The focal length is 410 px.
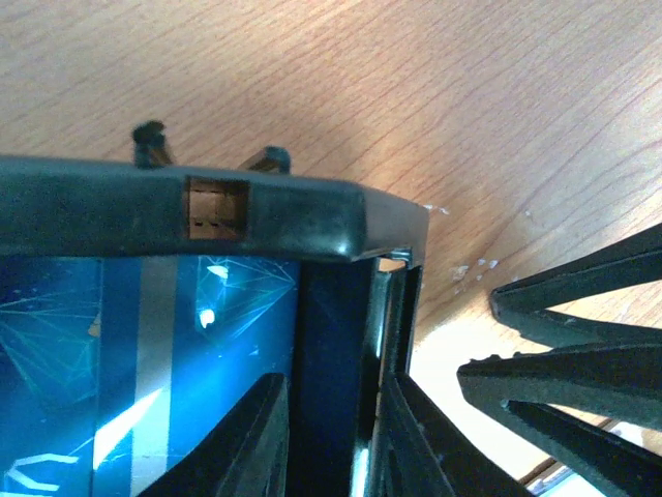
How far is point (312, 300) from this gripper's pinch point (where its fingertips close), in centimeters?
2.7

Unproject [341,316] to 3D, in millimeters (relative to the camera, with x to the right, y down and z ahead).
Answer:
(3, 16, 98)

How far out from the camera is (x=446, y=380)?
153 millimetres

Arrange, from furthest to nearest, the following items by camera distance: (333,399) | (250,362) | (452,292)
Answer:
(452,292) > (250,362) > (333,399)

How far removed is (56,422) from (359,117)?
12.2cm

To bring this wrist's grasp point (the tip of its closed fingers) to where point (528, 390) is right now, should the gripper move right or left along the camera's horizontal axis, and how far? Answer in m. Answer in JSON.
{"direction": "right", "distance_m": 0.052}

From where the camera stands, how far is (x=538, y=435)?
114mm

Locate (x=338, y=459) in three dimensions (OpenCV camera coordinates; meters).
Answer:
(0.003, 0.050, 0.097)

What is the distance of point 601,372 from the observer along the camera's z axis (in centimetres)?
8.9

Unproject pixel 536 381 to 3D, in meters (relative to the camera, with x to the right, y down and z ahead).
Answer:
(0.053, 0.033, 0.102)

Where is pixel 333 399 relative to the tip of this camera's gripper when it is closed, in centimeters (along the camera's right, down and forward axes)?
(0.0, 0.2, 0.5)

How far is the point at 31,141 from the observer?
0.102 m

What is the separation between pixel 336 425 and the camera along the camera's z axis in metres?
0.098

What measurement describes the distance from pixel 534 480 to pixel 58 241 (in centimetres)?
20.4

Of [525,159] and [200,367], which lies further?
[525,159]

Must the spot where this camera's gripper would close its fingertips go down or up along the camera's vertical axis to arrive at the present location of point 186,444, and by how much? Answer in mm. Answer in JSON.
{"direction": "down", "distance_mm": 23}

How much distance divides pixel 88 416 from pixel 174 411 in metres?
0.022

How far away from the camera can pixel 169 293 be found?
11.1cm

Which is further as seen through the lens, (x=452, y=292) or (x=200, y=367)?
(x=452, y=292)

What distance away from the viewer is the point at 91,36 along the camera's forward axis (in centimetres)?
10.3

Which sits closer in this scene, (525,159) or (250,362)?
(250,362)

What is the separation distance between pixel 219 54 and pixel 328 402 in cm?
9.9

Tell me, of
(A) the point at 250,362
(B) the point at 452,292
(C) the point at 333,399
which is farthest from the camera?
(B) the point at 452,292

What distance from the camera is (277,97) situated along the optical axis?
4.72 inches

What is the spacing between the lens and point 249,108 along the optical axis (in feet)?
0.386

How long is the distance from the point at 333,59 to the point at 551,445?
0.129 m
